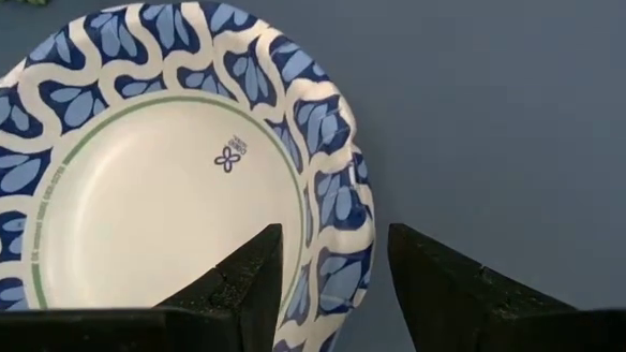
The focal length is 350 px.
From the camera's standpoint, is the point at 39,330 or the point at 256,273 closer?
the point at 39,330

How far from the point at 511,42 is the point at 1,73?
31.4 centimetres

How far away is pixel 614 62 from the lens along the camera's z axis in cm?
18.0

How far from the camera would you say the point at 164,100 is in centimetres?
16.5

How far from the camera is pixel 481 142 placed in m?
0.177

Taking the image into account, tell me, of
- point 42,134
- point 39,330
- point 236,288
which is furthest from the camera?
point 42,134

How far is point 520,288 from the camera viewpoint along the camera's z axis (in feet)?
0.217

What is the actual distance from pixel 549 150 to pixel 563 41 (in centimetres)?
6.4

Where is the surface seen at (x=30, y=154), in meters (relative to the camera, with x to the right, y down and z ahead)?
(-0.130, -0.010, 0.155)

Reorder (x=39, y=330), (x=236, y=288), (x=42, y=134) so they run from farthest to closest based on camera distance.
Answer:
(x=42, y=134), (x=236, y=288), (x=39, y=330)

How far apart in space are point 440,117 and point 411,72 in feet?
0.100

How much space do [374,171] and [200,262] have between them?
96mm

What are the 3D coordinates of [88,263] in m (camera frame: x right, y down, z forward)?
(-0.108, 0.042, 0.162)

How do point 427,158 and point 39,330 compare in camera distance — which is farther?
point 427,158

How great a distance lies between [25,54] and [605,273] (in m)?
0.351

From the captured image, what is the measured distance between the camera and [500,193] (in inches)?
6.65

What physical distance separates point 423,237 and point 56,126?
16.7cm

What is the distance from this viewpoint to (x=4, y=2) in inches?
9.35

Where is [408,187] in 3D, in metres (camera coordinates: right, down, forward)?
(0.048, 0.006, 0.175)

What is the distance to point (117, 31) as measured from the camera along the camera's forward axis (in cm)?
14.3

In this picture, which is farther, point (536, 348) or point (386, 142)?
point (386, 142)

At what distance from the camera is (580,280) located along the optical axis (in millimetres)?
154

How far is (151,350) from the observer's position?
35 millimetres
